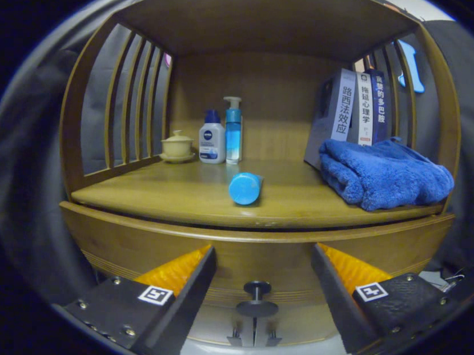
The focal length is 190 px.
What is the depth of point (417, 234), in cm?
15.7
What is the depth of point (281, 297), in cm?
15.7
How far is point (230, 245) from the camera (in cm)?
14.2
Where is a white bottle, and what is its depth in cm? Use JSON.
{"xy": [211, 143], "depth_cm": 41.8}
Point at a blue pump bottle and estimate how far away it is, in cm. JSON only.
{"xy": [233, 130], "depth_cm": 42.8}
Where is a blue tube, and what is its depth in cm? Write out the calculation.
Location: (245, 188)
Edge pixels: (228, 187), (260, 190)
Size in pixels = √((260 − 228)² + (190 − 187)²) = 32 px
Real size ≈ 3.3 cm
Distance = focal length × real size ÷ size in pixels = 190 × 3.3 ÷ 32 = 19.6 cm
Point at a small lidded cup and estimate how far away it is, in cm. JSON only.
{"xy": [177, 145], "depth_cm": 40.2}
